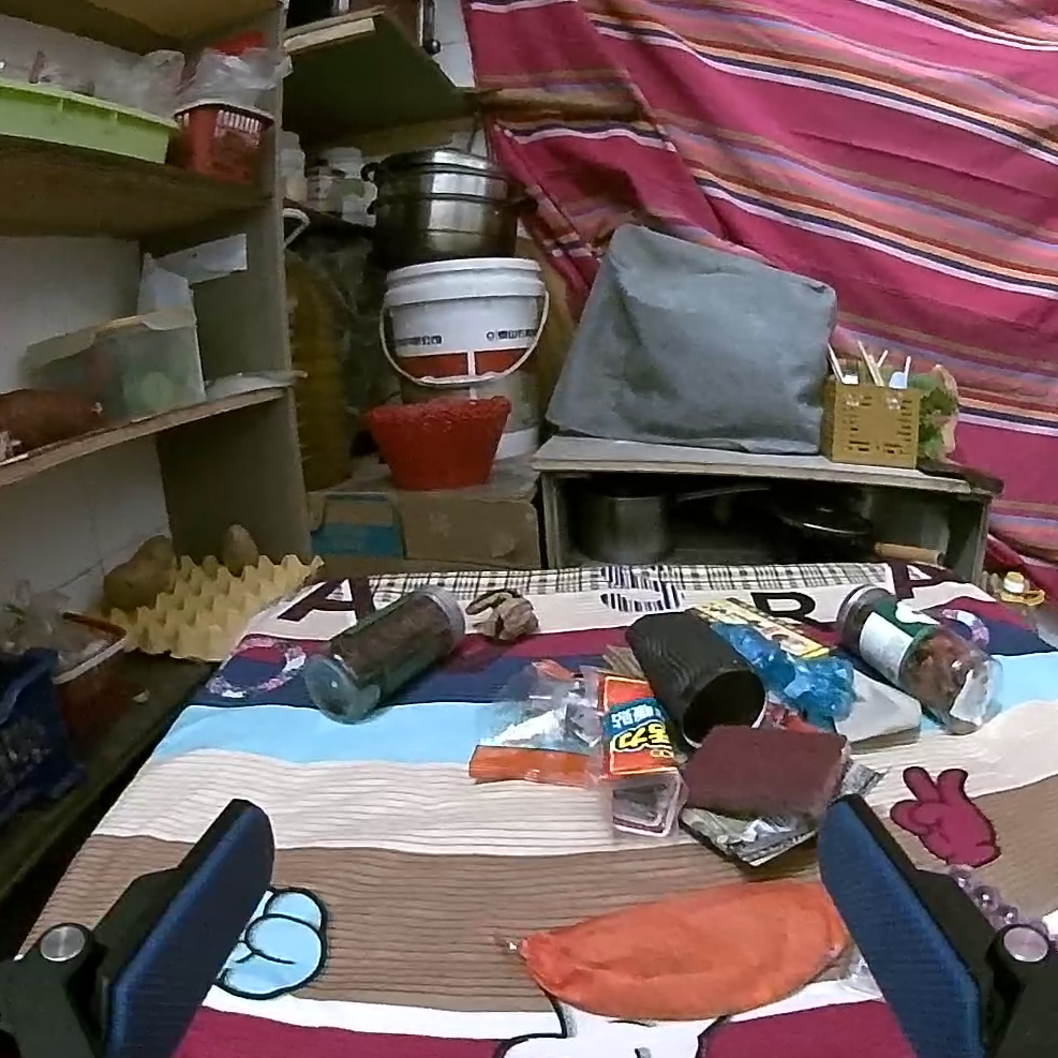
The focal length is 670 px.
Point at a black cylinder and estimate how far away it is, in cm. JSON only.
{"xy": [704, 685], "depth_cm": 35.4}
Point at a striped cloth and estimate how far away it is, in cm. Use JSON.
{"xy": [955, 133], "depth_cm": 89.0}
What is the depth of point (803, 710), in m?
0.408
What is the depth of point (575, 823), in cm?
34.6
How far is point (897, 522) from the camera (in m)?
1.034
